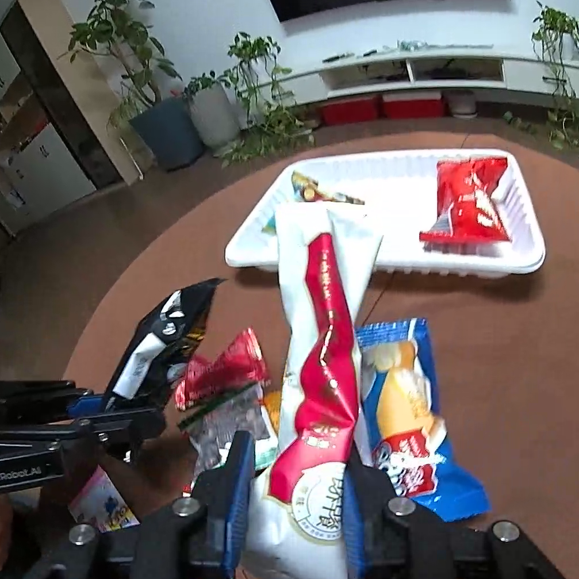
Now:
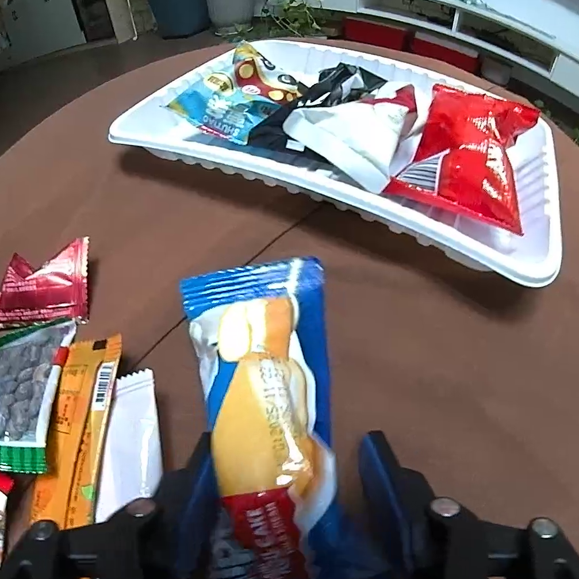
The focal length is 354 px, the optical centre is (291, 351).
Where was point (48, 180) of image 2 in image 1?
hidden
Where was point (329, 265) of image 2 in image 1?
[416, 307]
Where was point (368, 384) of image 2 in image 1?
[461, 361]
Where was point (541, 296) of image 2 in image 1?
[546, 274]
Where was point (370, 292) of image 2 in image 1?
[443, 313]
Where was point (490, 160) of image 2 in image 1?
[478, 202]
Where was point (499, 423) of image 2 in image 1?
[545, 357]
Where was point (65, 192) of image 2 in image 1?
hidden
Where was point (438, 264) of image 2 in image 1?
[475, 283]
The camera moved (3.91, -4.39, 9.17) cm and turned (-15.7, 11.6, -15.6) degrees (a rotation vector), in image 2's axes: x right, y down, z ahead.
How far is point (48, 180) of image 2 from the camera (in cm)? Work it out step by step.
Match in image 1: hidden, so can't triangulate
Depth ≈ 21.4 cm
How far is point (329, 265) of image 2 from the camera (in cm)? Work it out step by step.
Match in image 1: (416, 307)
Lens distortion: too large to triangulate
Depth ≈ 16.7 cm
